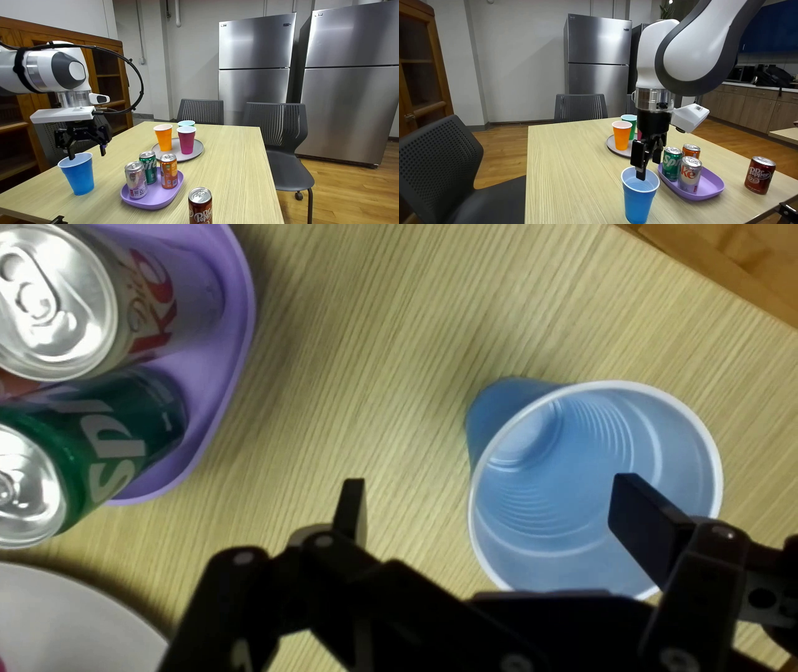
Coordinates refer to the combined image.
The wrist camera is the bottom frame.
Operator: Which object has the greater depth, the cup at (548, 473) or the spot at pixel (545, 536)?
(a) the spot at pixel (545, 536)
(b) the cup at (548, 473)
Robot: b
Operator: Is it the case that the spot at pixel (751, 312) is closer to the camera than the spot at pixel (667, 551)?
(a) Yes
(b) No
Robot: b
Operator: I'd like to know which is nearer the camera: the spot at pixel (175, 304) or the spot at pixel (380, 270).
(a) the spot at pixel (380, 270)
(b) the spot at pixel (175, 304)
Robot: b
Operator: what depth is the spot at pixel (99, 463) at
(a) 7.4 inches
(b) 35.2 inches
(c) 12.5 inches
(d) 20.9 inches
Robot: a
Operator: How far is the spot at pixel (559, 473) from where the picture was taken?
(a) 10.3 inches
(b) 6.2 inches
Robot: a
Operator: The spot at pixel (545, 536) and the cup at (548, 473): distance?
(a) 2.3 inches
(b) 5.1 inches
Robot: a
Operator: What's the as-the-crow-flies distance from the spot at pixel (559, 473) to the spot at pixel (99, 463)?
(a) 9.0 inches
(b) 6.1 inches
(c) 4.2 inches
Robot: a
